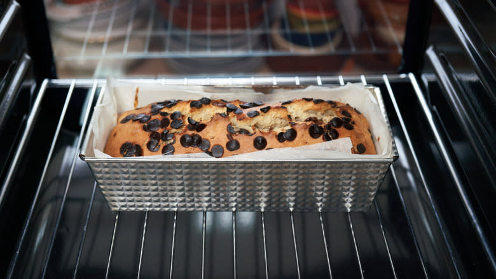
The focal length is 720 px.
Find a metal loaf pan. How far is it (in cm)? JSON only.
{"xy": [240, 182], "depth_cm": 55.8}
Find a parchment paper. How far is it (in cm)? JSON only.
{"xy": [159, 93], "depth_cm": 62.6}
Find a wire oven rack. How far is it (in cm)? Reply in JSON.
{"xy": [223, 236], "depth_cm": 57.1}
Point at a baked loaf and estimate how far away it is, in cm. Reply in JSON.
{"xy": [236, 128], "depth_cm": 58.7}
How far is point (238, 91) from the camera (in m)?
0.625
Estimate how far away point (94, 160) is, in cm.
53.8
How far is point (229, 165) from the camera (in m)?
0.543
